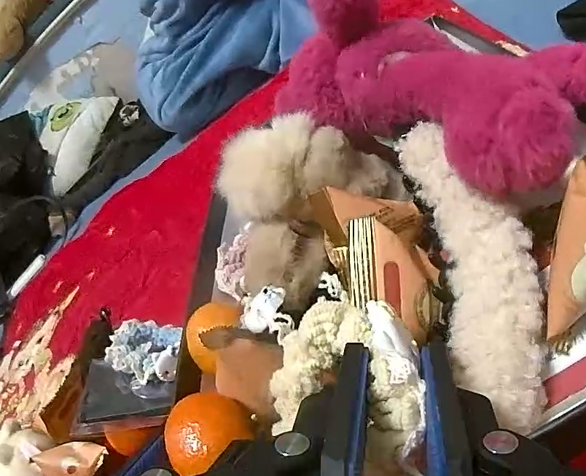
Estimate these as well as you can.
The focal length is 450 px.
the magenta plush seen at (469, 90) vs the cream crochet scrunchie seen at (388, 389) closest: cream crochet scrunchie
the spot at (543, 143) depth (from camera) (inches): 4.3
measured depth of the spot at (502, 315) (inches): 4.4
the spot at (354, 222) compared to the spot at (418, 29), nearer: spot at (354, 222)
